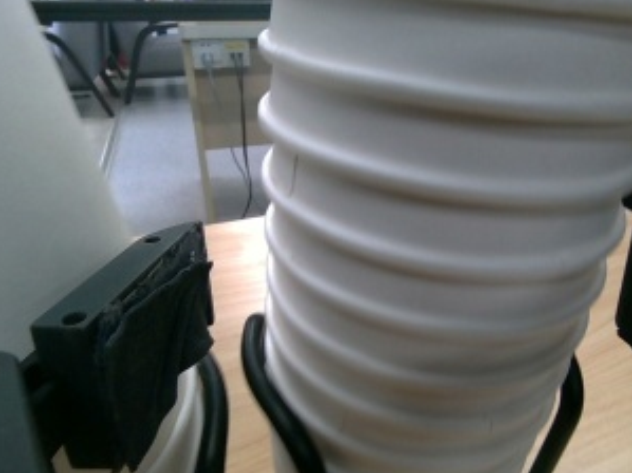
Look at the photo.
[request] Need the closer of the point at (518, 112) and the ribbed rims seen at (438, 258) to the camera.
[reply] The point at (518, 112) is nearer.
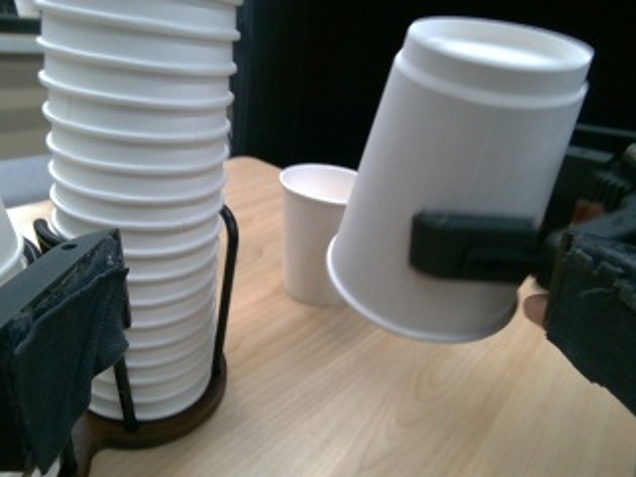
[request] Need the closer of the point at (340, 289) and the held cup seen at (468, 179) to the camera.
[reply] The held cup seen at (468, 179) is nearer.
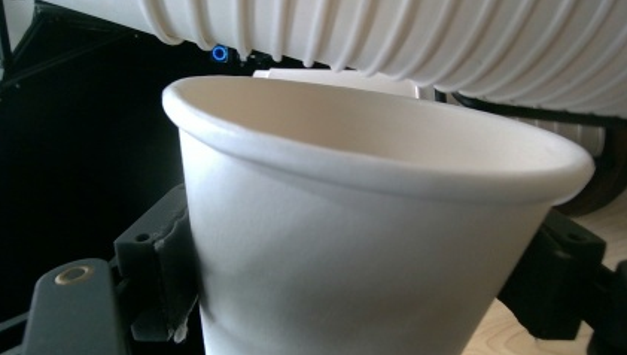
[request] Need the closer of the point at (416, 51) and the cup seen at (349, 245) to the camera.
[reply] The cup seen at (349, 245) is nearer.
